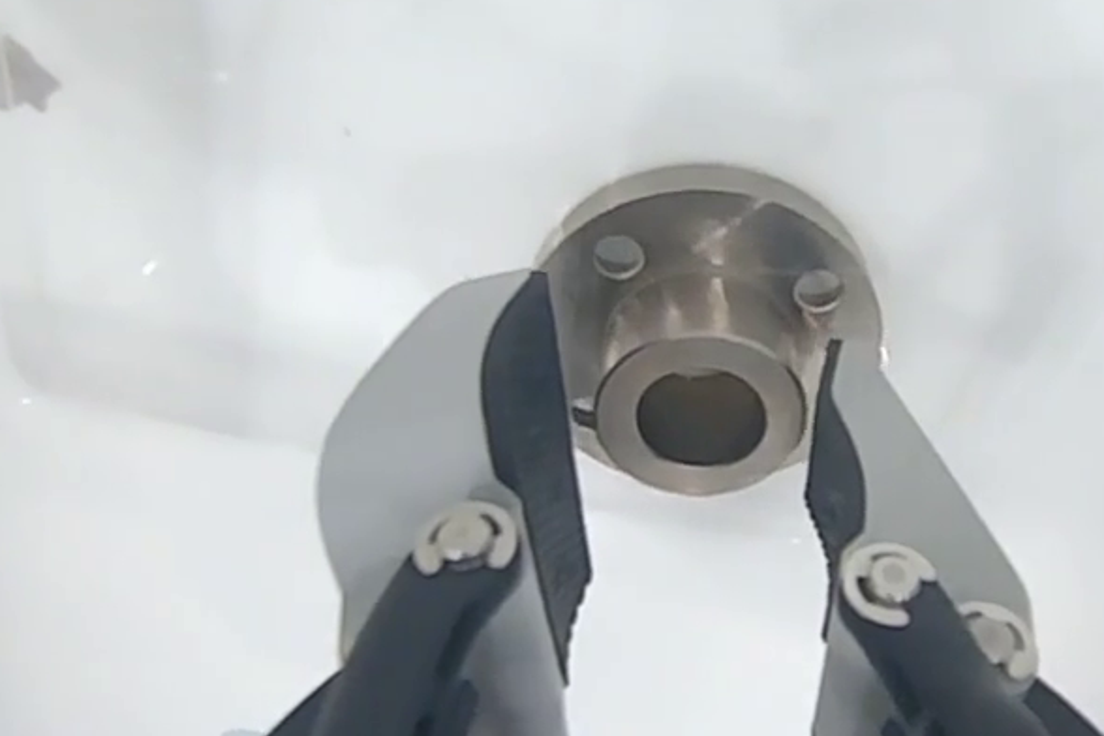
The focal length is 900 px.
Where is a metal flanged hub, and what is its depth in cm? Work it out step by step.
Location: (705, 290)
Edges: (683, 167), (751, 483)
Apparent span = sqrt((751 - 683)^2 + (483 - 167)^2) = 323 px
Actual span ≈ 4.9 cm
Depth = focal length * actual span / apparent span = 900 * 4.9 / 323 = 13.7 cm
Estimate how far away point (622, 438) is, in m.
0.137
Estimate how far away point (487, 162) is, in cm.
12.7
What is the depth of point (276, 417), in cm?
15.4
